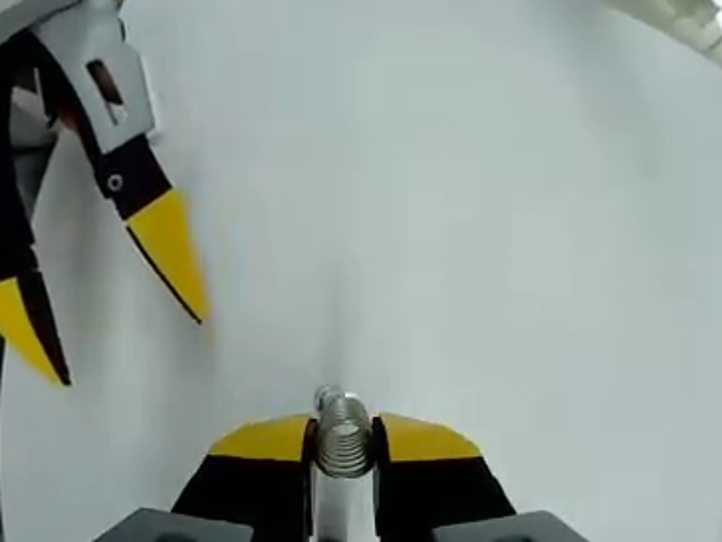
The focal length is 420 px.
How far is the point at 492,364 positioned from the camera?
232 mm

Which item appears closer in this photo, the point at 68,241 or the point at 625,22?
the point at 68,241

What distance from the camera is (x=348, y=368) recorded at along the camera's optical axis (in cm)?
21.7

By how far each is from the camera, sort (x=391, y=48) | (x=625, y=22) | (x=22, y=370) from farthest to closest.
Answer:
(x=625, y=22), (x=391, y=48), (x=22, y=370)

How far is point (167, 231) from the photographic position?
13.4cm

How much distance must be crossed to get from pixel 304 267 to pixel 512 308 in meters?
0.127

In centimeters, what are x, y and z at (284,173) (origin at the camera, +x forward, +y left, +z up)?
(24.3, 4.5, 5.8)

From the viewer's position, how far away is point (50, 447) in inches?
6.76

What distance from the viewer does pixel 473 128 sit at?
0.916ft

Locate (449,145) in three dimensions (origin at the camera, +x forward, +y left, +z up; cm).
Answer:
(27.0, -6.0, 8.3)

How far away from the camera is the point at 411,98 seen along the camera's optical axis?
0.909 ft

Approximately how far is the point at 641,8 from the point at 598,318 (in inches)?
90.40

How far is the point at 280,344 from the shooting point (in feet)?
0.704

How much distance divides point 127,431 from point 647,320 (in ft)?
1.143

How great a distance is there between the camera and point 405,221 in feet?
0.813

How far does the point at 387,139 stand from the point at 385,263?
0.084 meters

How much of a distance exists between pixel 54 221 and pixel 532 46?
40.7 centimetres

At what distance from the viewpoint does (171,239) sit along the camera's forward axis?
0.136 metres

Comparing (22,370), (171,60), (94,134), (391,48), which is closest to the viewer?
(94,134)

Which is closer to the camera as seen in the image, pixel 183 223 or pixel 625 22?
pixel 183 223

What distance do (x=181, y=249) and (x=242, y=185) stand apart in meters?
0.107

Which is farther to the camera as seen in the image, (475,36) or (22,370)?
(475,36)

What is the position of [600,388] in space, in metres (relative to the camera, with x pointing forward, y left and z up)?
(0.240, -0.159, -0.080)
